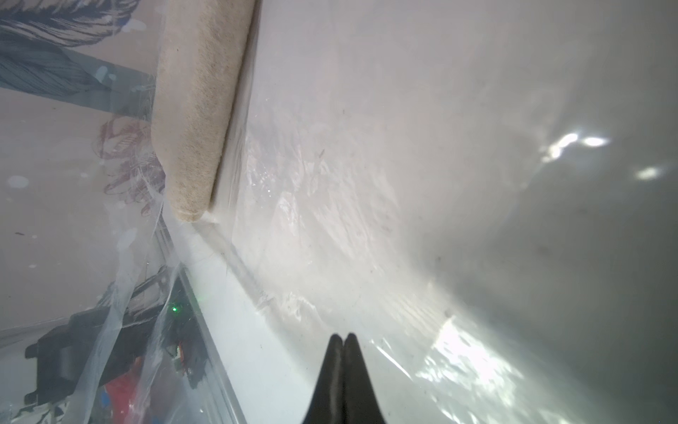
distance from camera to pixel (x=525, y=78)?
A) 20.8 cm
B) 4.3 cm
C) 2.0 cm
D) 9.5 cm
D) 9.5 cm
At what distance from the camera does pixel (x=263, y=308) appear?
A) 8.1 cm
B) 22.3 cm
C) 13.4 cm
B) 22.3 cm
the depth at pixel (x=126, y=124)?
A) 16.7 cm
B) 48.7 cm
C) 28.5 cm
B) 48.7 cm
